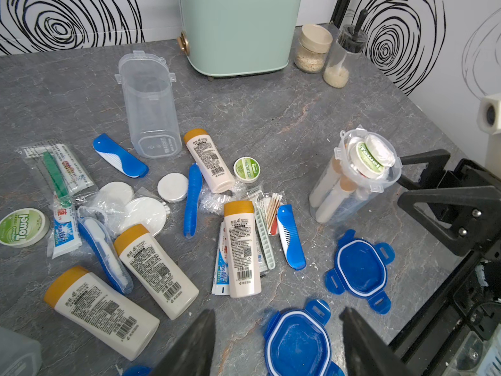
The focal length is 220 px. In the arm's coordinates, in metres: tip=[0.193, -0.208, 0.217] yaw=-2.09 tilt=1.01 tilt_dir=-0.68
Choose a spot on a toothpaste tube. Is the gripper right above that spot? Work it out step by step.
Toothpaste tube: at (66, 237)
Where the gripper would land: (236, 324)
Gap right in the image ≈ -0.209 m
Gap up in the image ≈ 0.085 m
Image right, in the arm's axes = (cos(yaw), sin(yaw)) = (cos(-2.09), sin(-2.09)) = (-0.496, -0.868)
Image up, in the arm's axes = (-sin(yaw), cos(yaw)) = (0.868, -0.496)
Move = gap right × image right + gap up × image up = -0.209 × (-0.496, -0.868) + 0.085 × (0.868, -0.496) = (0.177, 0.139) m
Target = tip + move = (0.193, -0.208) + (0.177, 0.139) = (0.370, -0.069) m
Distance to move = √(0.177² + 0.139²) = 0.225 m
Lined up (within 0.02 m)? 0.225 ≥ 0.02, so no
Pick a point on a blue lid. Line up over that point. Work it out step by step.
Blue lid: at (359, 275)
Where the gripper would land: (236, 324)
Gap right in the image ≈ 0.184 m
Gap up in the image ≈ 0.061 m
Image right, in the arm's axes = (cos(yaw), sin(yaw)) = (cos(-2.09), sin(-2.09)) = (-0.496, -0.868)
Image up, in the arm's axes = (-sin(yaw), cos(yaw)) = (0.868, -0.496)
Move = gap right × image right + gap up × image up = 0.184 × (-0.496, -0.868) + 0.061 × (0.868, -0.496) = (-0.038, -0.190) m
Target = tip + move = (0.193, -0.208) + (-0.038, -0.190) = (0.155, -0.398) m
Distance to move = √((-0.038)² + (-0.190)²) = 0.194 m
Lined up to begin with (within 0.02 m)? 0.194 ≥ 0.02, so no
